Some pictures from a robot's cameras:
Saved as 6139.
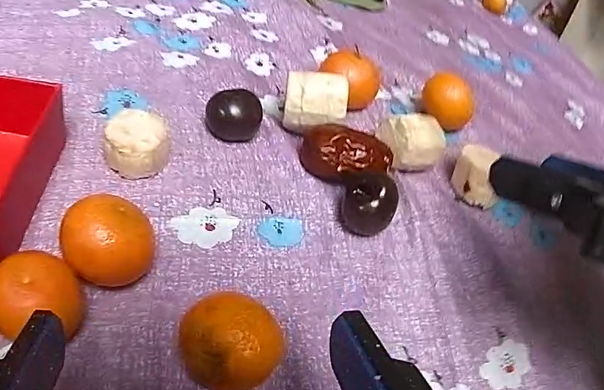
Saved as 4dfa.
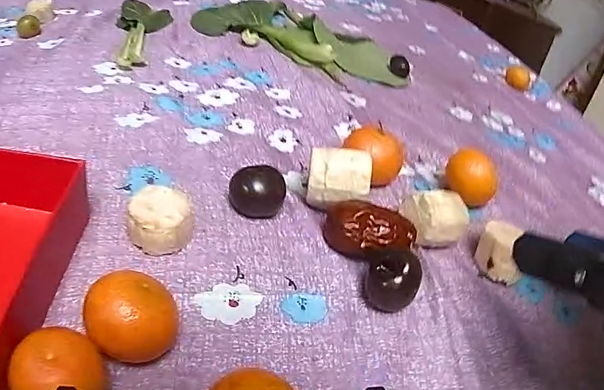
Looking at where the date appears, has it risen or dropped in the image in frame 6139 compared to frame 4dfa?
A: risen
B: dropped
A
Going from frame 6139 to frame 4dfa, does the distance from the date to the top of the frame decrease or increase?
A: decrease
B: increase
B
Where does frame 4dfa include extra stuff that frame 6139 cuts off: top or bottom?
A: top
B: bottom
A
